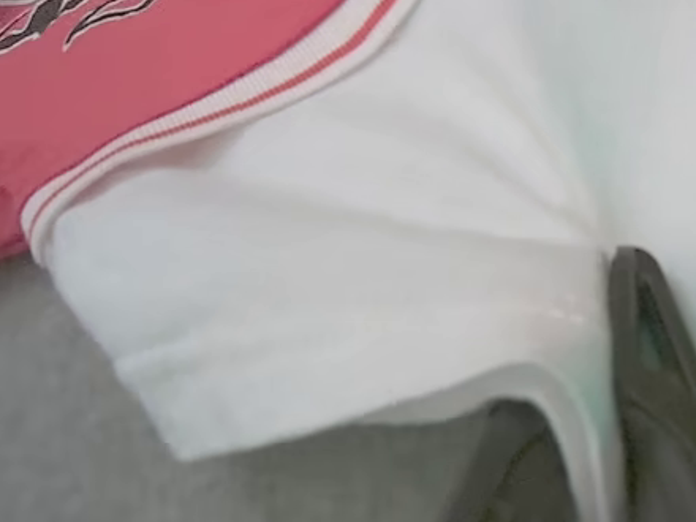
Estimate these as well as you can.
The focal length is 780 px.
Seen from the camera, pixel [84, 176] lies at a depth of 0.18 m.
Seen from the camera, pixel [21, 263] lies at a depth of 0.22 m.
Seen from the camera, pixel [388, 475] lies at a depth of 0.11 m.
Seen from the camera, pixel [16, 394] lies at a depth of 0.19 m.
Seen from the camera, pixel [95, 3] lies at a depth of 0.25 m.
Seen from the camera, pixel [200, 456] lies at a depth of 0.13 m.
